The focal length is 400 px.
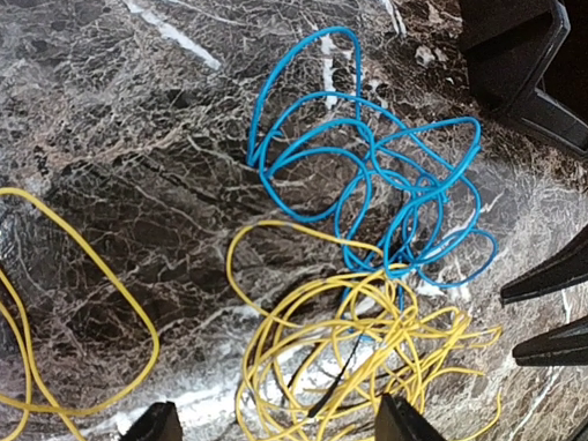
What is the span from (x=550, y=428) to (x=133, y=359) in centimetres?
33.2

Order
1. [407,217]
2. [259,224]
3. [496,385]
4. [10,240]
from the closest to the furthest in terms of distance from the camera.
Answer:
1. [10,240]
2. [259,224]
3. [407,217]
4. [496,385]

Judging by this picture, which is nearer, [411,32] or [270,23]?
[270,23]

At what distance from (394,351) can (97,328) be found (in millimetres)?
136

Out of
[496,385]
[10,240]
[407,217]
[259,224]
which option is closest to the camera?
[10,240]

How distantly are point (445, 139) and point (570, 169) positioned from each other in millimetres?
163

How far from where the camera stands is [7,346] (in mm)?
115

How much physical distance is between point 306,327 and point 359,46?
13.8 centimetres

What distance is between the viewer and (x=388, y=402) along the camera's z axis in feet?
0.28

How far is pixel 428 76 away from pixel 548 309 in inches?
7.57

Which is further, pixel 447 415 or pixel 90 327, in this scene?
pixel 447 415

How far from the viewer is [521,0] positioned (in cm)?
17.4

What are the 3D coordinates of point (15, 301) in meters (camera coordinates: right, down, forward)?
(-0.101, 0.031, 0.118)

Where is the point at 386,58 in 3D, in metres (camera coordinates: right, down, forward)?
(0.050, -0.085, 0.195)

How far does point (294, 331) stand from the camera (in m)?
0.16

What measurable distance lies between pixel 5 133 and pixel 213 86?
8.6 cm

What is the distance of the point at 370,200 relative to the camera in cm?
18.0

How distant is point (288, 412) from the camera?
0.16m

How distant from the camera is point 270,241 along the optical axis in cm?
16.2

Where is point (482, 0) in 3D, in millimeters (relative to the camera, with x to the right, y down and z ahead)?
(122, -138, 207)

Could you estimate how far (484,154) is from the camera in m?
0.22

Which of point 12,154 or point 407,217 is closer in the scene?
point 12,154

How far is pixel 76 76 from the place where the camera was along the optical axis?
0.430ft
